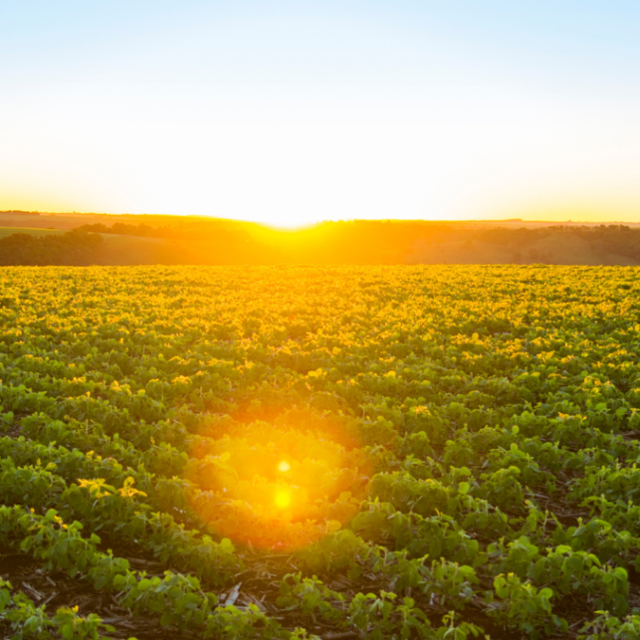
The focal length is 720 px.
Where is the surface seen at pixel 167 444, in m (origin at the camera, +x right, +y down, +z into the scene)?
(-2.18, 1.78, 10.21)

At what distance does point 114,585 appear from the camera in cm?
671

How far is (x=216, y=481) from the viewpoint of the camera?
9.08 m

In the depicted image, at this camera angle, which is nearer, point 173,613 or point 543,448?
point 173,613

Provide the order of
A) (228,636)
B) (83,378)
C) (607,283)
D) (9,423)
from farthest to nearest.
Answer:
(607,283) → (83,378) → (9,423) → (228,636)

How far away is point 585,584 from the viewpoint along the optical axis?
6.92 meters

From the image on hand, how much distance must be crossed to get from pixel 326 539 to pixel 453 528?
4.73 feet

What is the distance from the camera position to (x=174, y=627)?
6371mm

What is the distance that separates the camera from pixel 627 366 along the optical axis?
1579 cm

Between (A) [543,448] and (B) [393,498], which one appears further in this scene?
(A) [543,448]

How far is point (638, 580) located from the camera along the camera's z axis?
24.8ft

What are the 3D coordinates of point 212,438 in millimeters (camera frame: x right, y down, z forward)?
(-1671, 1841, 11101)

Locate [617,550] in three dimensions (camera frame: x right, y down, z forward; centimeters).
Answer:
(309, 241, 759)

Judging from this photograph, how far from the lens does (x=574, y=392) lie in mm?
14017

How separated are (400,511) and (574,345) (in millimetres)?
11671

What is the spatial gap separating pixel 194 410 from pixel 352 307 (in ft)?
47.5

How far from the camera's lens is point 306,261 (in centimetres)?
7938

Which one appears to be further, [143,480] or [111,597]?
[143,480]

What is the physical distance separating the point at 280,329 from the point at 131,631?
46.3ft

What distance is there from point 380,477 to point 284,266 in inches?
1951

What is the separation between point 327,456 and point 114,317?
13.7 meters

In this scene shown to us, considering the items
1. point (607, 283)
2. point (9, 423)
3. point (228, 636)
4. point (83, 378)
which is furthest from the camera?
point (607, 283)

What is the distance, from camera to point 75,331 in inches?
763
